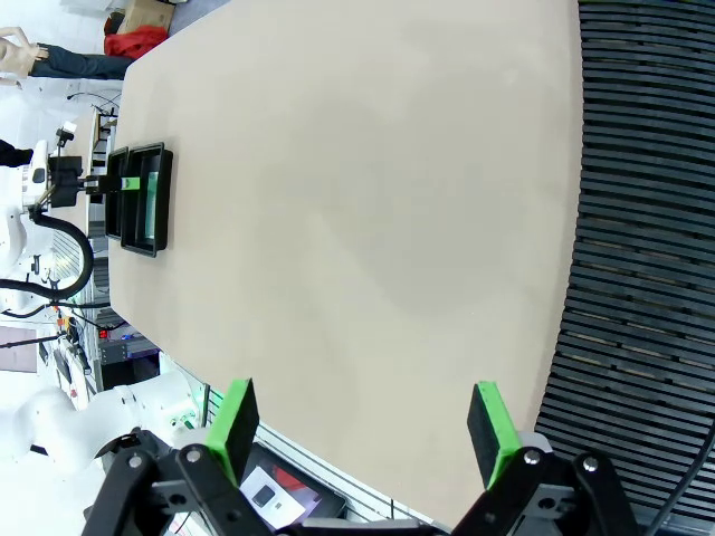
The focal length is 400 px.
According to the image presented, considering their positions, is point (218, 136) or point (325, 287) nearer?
point (325, 287)

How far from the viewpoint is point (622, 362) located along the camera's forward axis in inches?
8.69

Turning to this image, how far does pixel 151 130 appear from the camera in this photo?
65.4 centimetres

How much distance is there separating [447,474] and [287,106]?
1.382 feet

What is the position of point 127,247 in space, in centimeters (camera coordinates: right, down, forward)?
(-44.9, -6.1, 69.0)

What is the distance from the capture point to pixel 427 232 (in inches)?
13.07

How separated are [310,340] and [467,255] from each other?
0.202 metres

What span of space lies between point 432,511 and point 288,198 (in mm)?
366

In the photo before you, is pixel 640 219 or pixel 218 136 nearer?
pixel 640 219

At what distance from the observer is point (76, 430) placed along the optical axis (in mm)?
628

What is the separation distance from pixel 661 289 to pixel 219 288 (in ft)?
1.663

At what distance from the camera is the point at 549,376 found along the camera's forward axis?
255 mm

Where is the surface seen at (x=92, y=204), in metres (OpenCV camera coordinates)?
(-1.184, -0.329, 1.484)

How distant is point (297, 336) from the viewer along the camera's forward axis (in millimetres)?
440

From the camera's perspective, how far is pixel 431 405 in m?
0.342

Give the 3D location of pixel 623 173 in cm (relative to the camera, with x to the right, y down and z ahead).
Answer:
(17.4, -6.9, 21.4)

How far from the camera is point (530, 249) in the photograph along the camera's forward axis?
0.279 m

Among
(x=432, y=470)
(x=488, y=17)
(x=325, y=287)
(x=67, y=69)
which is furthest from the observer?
(x=67, y=69)

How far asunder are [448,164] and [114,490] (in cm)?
31.1

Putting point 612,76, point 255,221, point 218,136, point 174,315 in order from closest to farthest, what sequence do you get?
point 612,76, point 255,221, point 218,136, point 174,315

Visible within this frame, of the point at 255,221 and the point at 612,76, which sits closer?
the point at 612,76

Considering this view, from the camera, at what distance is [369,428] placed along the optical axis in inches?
15.29

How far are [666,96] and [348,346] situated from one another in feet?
1.158
